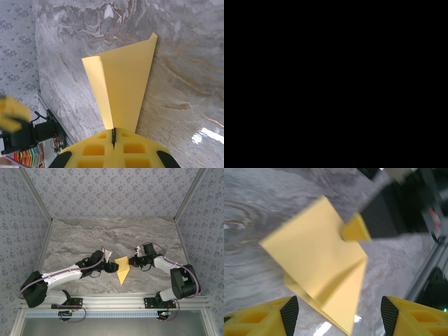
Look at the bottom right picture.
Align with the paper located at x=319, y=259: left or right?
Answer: Left, no doubt.
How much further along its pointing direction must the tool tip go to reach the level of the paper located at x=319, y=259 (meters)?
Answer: 0.080 m from the fingertips.
